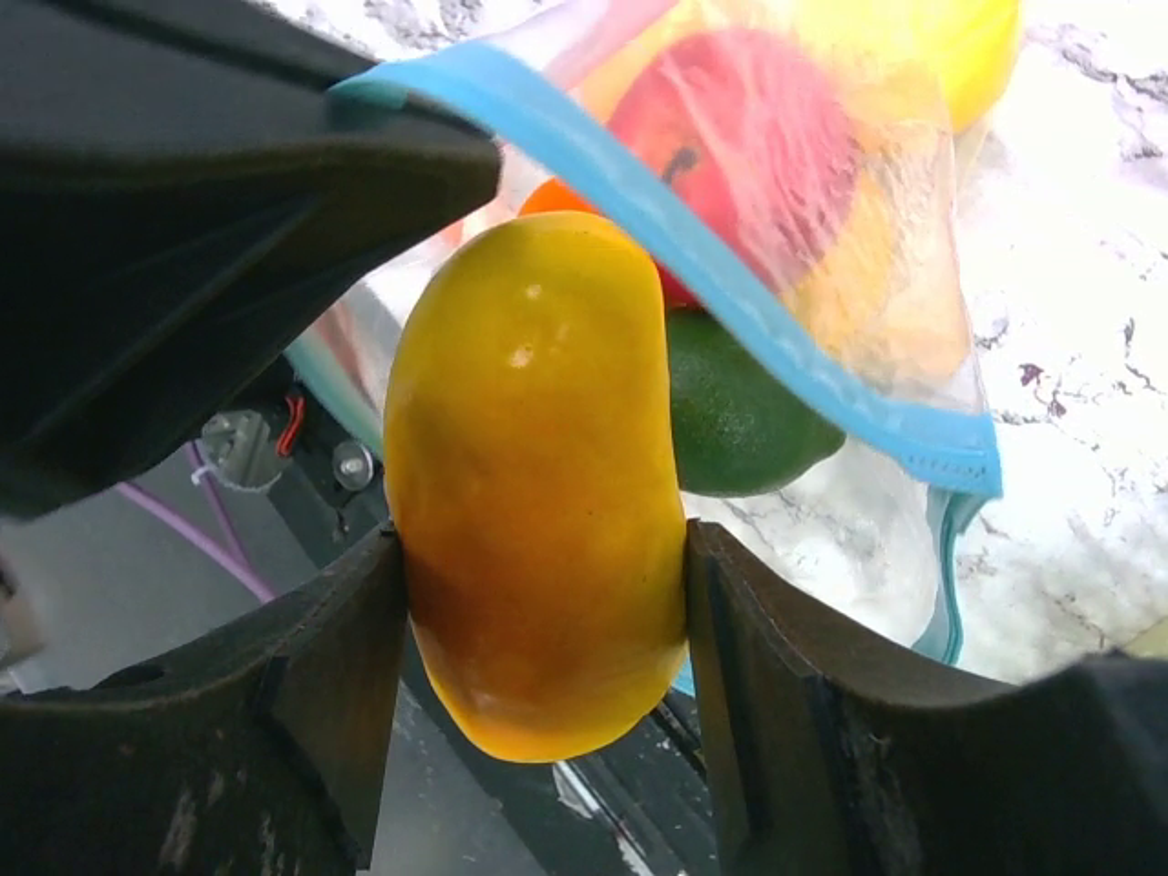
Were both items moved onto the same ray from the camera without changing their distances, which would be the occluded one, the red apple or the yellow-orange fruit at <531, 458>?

the red apple

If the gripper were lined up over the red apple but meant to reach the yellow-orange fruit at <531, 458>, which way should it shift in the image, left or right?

left

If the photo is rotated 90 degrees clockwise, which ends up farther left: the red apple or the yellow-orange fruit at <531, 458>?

the yellow-orange fruit

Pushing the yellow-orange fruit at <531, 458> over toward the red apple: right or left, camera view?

right

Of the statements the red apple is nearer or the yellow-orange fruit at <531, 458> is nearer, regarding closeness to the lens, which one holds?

the yellow-orange fruit is nearer

